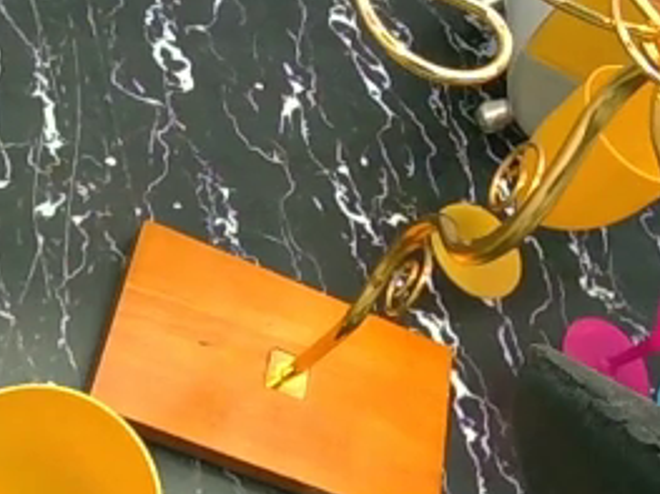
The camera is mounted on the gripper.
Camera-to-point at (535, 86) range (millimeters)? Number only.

702

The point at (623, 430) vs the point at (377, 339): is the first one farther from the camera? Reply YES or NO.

NO

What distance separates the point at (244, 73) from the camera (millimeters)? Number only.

678

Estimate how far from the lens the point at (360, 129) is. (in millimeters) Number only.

707

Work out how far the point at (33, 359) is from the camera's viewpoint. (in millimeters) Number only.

509

